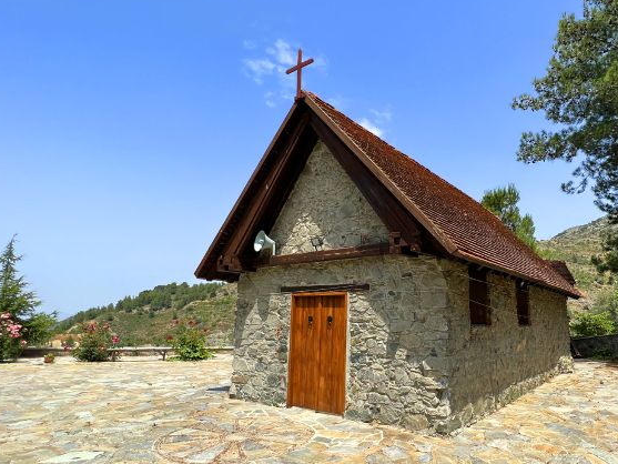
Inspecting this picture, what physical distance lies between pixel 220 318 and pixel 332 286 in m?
29.2

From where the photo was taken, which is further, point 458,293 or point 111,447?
point 458,293

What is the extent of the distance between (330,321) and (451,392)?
8.66ft

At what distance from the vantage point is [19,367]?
16.7 metres

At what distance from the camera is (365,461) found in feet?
18.5

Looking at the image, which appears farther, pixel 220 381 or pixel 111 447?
pixel 220 381

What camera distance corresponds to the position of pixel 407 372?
23.6 ft

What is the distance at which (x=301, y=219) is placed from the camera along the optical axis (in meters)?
9.44

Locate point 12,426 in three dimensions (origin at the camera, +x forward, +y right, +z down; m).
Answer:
(7.61, -5.17, 3.41)

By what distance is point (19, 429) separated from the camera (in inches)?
293

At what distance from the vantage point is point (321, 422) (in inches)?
301

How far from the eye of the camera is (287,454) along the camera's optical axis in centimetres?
594

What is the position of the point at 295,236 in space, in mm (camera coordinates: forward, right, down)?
(9446, -288, 110)

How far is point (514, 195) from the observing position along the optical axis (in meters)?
26.1

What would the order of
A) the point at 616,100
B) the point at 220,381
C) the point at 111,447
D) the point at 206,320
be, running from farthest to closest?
the point at 206,320 > the point at 616,100 > the point at 220,381 > the point at 111,447

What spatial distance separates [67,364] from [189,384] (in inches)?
355

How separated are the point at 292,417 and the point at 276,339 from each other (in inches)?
70.7

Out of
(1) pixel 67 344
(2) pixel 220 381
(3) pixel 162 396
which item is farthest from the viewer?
(1) pixel 67 344

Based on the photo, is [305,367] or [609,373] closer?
[305,367]

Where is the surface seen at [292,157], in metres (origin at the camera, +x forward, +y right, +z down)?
(9.47, -0.36, -1.66)

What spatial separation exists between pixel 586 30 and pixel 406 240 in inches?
744

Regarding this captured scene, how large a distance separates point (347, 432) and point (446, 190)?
8189 millimetres

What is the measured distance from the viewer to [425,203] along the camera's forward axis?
26.2ft
